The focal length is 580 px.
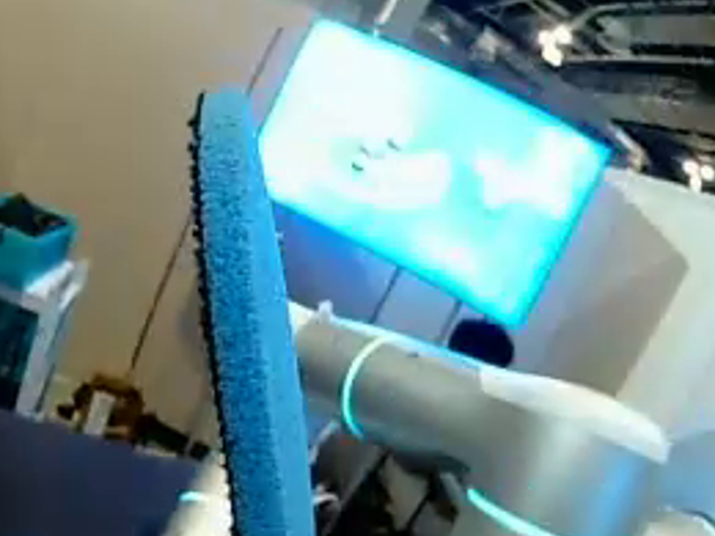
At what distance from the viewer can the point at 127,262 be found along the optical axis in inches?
87.35

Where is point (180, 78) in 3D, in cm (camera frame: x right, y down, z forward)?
(-66.2, -75.6, 210.6)

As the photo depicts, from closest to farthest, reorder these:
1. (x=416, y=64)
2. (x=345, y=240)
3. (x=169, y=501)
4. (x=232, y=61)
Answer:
(x=169, y=501), (x=416, y=64), (x=345, y=240), (x=232, y=61)

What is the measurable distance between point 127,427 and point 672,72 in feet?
22.973

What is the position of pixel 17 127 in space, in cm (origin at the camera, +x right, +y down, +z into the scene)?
(-135.7, -63.4, 205.4)

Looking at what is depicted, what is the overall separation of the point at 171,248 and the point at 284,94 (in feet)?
2.540

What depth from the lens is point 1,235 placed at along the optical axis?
1406 millimetres

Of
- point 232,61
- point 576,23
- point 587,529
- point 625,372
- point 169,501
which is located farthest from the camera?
point 576,23

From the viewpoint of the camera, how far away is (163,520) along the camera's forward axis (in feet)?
2.741

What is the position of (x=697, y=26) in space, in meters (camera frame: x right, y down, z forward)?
(3.742, -2.825, 5.255)

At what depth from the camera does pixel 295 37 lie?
2114mm

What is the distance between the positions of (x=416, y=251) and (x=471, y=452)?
1.490 m

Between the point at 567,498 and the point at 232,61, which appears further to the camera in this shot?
the point at 232,61

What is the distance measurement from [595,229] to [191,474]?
2026mm

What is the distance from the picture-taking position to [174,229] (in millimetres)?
2211

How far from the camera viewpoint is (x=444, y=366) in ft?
1.421

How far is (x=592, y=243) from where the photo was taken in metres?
2.421

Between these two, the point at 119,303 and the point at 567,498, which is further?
the point at 119,303

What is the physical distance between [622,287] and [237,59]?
77.76 inches

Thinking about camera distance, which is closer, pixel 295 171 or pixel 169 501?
pixel 169 501

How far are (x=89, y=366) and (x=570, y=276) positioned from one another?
2.108m

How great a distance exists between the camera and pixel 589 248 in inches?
95.17

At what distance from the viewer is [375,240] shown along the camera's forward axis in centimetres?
188.0
